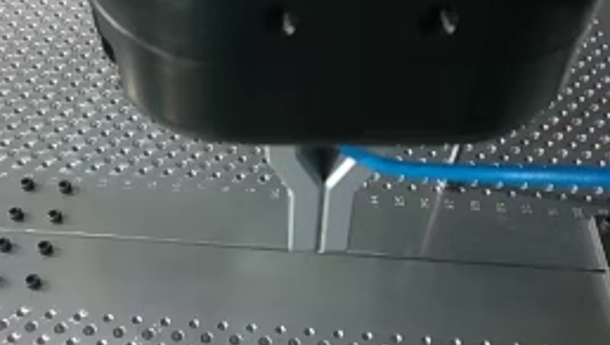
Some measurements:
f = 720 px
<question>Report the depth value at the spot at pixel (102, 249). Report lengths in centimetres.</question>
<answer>53 centimetres from the camera.</answer>
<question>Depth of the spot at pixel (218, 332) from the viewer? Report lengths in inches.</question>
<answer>Close to 19 inches.</answer>
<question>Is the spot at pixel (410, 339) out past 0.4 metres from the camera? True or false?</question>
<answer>true</answer>
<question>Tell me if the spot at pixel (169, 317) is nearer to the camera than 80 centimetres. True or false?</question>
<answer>true</answer>
